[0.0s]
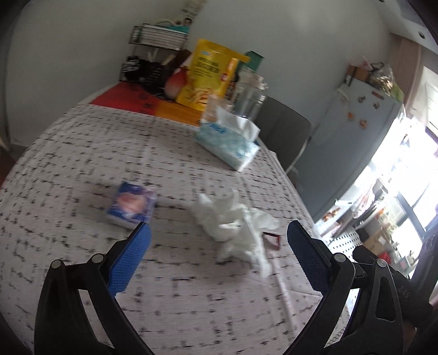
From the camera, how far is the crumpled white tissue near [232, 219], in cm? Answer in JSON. {"result_cm": 25.0}
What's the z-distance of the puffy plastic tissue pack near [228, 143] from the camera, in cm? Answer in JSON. {"result_cm": 40.4}
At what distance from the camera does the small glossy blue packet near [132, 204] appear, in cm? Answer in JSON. {"result_cm": 20.3}
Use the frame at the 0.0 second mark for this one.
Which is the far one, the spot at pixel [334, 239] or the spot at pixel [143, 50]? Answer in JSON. {"result": "spot at pixel [334, 239]"}
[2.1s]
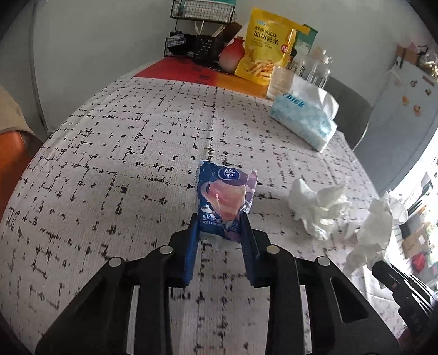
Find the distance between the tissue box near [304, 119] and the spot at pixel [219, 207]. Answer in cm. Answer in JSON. {"result_cm": 28.0}
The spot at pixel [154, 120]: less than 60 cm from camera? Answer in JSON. {"result": true}
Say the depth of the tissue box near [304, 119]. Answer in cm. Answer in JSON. {"result_cm": 29.8}
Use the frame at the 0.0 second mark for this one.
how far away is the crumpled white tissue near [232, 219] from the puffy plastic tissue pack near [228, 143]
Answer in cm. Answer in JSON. {"result_cm": 21.2}
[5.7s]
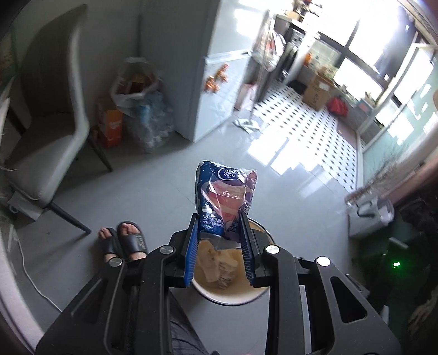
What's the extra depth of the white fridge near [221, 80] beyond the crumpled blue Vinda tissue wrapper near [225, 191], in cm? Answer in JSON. {"result_cm": 70.1}
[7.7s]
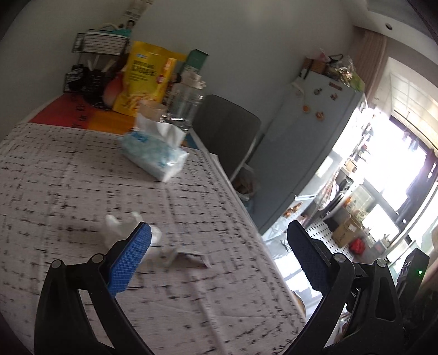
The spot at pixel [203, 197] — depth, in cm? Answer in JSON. {"result_cm": 39.4}
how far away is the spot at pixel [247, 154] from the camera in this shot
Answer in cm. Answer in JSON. {"result_cm": 80.8}
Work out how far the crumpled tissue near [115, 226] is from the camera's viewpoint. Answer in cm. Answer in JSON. {"result_cm": 19.8}
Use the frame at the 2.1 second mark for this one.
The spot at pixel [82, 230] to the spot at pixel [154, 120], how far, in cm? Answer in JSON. {"result_cm": 19.1}
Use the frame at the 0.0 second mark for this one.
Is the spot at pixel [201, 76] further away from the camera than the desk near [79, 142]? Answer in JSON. {"result": true}
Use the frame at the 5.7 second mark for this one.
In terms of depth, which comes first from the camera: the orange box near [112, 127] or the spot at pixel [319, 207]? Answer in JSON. {"result": "orange box near [112, 127]"}
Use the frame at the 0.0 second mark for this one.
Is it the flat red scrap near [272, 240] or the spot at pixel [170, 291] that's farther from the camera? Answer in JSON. {"result": "flat red scrap near [272, 240]"}
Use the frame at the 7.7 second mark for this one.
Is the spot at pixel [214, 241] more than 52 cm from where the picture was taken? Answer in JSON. {"result": false}
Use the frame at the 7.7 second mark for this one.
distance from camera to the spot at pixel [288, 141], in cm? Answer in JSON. {"result_cm": 115.5}
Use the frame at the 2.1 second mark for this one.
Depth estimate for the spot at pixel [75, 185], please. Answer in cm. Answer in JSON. {"result_cm": 13.9}
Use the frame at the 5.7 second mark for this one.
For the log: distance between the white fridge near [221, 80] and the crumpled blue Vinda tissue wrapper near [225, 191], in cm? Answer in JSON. {"result_cm": 88.5}
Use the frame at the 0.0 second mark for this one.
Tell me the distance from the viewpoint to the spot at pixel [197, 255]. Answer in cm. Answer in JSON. {"result_cm": 21.3}
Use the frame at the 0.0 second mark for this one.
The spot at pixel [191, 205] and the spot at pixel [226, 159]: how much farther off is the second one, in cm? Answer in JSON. {"result_cm": 13.3}
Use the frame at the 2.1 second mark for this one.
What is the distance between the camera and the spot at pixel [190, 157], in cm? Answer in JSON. {"result_cm": 20.8}
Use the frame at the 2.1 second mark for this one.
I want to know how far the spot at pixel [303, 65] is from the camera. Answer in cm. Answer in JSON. {"result_cm": 43.5}
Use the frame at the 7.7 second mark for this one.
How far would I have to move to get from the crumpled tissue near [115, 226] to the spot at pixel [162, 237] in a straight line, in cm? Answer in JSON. {"result_cm": 8.4}
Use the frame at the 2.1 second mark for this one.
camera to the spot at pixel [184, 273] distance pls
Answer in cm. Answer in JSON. {"result_cm": 6.6}
